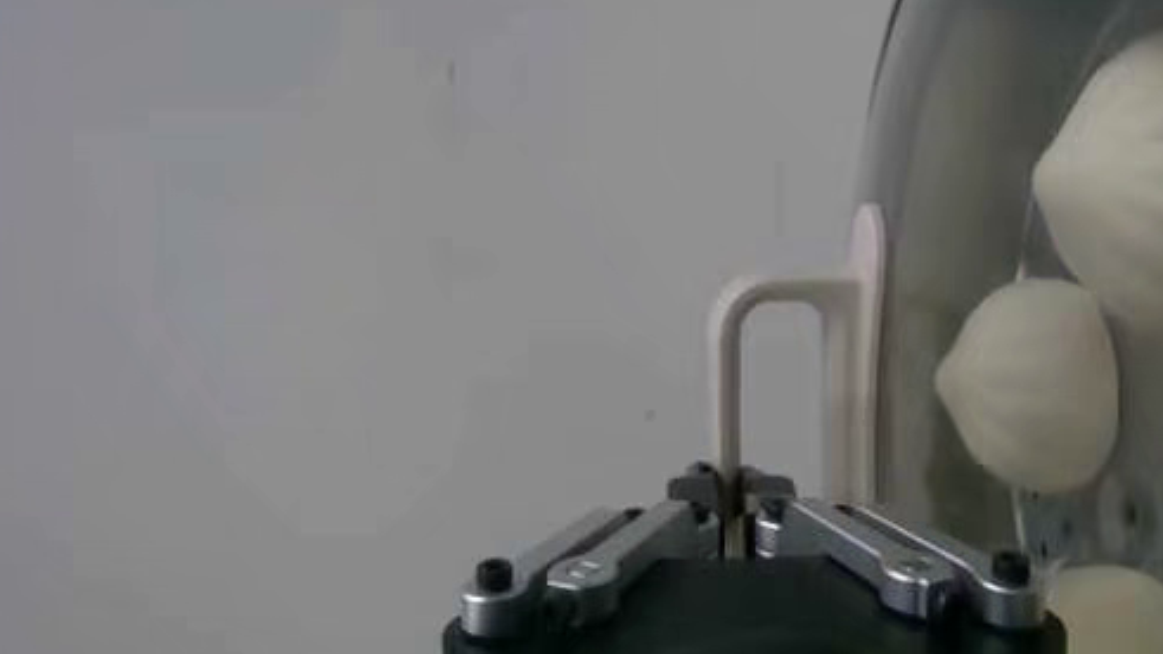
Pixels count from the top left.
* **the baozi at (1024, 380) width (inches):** 2.3
